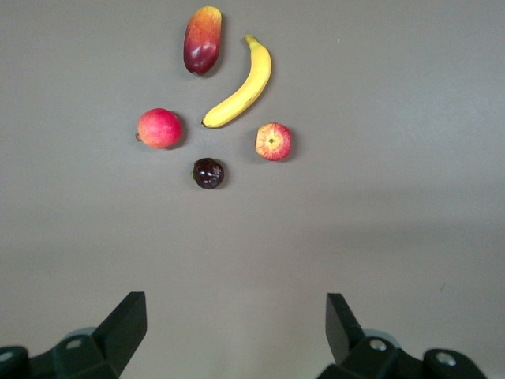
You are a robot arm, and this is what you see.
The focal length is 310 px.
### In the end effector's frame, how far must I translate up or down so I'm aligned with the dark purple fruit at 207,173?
Up: 0.063 m

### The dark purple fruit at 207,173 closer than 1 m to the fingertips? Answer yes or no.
Yes

